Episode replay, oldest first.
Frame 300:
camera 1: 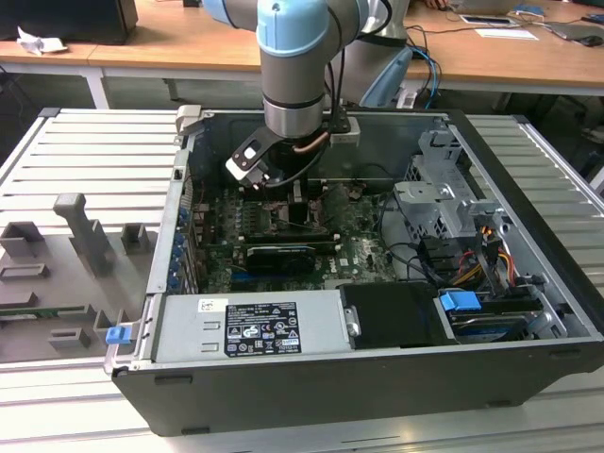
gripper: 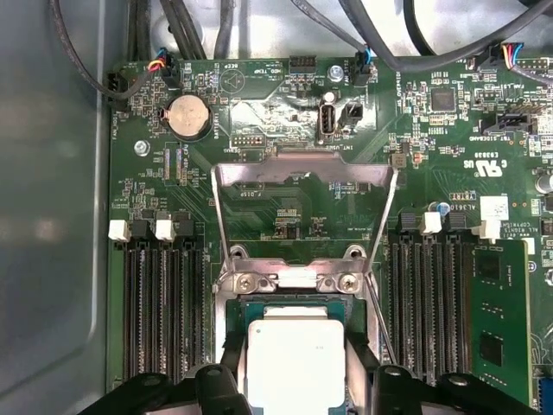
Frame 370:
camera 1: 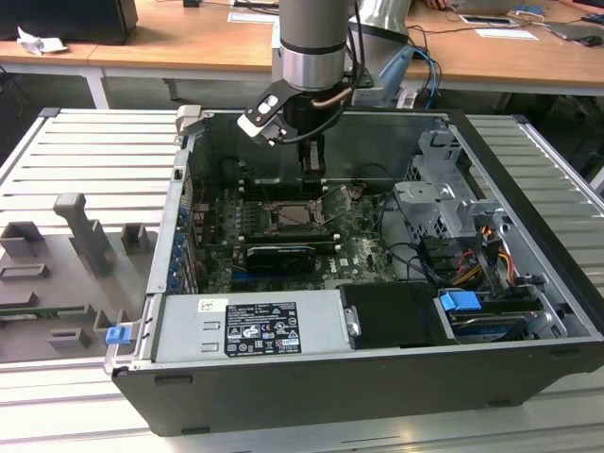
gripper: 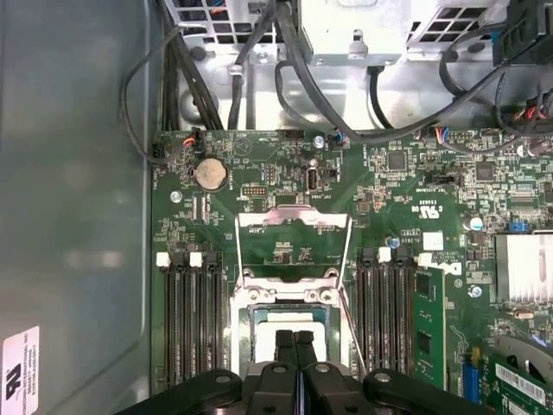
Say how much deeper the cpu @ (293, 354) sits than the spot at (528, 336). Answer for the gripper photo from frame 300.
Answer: About 1.1 inches further away.
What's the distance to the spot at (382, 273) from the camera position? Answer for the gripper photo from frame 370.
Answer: 8.6 inches, roughly.
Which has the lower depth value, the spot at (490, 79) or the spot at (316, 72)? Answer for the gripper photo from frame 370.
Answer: The spot at (490, 79), by the look of it.
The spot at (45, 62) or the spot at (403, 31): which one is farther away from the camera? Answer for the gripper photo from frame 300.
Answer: The spot at (403, 31) is the more distant one.
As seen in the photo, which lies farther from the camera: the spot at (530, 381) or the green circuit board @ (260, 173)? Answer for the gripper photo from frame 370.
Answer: The green circuit board @ (260, 173) sits farther back.
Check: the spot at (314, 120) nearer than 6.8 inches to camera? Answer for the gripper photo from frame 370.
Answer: no
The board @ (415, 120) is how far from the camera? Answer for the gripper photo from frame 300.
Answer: Roughly 6.5 inches.
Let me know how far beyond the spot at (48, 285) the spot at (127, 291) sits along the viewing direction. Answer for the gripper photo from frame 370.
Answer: I'd say 2.7 inches.
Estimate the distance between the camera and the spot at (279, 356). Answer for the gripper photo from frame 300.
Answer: 6.0 inches.
